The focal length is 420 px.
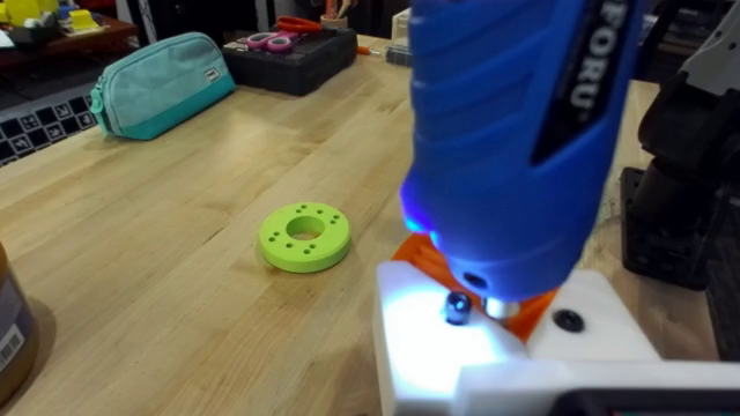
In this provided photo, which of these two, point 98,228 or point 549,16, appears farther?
point 98,228

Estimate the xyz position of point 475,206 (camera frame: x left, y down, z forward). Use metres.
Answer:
(-0.020, -0.001, 0.078)

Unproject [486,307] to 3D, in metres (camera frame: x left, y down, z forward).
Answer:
(-0.028, 0.023, 0.099)

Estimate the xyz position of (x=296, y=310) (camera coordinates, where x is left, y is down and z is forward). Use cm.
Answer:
(5.9, 8.2, 35.2)

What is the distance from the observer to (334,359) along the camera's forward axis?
315 millimetres

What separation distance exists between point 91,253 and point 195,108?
304 mm

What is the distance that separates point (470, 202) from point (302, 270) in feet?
1.046

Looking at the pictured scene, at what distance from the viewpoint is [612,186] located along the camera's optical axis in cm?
51.7

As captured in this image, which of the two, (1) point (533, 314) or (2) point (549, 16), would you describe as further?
(1) point (533, 314)

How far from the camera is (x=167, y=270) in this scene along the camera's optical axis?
38.3 cm

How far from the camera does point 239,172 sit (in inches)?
20.31

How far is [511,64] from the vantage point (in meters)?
0.066

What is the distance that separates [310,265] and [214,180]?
19.7cm

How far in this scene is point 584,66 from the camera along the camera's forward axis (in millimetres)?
65

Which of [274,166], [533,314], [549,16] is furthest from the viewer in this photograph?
[274,166]

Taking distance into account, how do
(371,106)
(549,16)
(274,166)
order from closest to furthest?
(549,16) < (274,166) < (371,106)

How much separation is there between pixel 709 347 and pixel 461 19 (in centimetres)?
40.6

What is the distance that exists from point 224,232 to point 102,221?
0.433ft

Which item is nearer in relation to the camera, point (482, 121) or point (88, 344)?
point (482, 121)

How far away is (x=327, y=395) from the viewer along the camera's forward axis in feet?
0.958

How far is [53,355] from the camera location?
310 mm

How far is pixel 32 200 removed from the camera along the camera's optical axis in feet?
1.512

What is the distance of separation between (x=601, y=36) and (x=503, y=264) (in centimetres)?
4.2
